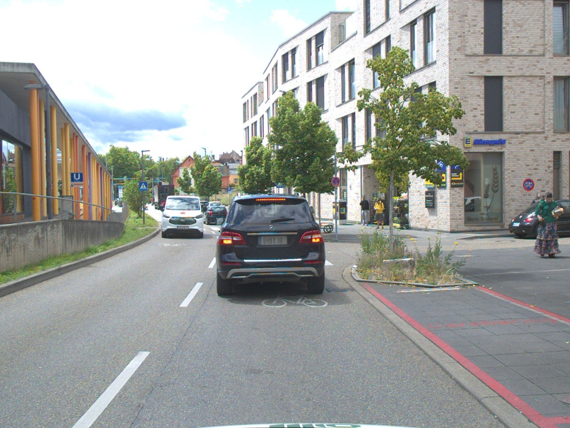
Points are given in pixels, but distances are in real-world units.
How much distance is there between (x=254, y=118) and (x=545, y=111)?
1844 inches

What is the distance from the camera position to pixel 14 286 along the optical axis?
996cm

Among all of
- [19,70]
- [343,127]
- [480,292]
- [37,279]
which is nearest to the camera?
[480,292]

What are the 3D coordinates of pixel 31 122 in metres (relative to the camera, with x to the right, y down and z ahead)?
(-12.04, -4.15, 27.28)

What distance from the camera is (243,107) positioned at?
77596mm

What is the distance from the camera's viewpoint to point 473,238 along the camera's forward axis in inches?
973

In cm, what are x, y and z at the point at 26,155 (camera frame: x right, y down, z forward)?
(-1233, -267, 2742)

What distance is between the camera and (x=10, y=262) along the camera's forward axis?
12271 millimetres

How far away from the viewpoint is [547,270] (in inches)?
461

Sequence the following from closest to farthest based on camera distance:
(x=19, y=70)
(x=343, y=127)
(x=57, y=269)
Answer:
(x=57, y=269) < (x=19, y=70) < (x=343, y=127)

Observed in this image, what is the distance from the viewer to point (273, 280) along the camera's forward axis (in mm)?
9554

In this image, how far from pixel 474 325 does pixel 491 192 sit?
2147 cm

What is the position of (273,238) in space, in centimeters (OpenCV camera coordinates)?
(-18, 38, 934)

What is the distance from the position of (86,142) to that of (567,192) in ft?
113

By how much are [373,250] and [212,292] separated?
577 cm

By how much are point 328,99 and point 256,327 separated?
36864 millimetres

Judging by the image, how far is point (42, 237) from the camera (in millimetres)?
13987

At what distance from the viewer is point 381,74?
1309 centimetres

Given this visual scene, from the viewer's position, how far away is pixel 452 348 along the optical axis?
19.9 ft

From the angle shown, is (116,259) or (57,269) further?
(116,259)

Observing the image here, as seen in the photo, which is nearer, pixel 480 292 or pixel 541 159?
pixel 480 292

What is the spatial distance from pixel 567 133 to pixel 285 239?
2256cm

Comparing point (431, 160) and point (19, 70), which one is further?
point (19, 70)
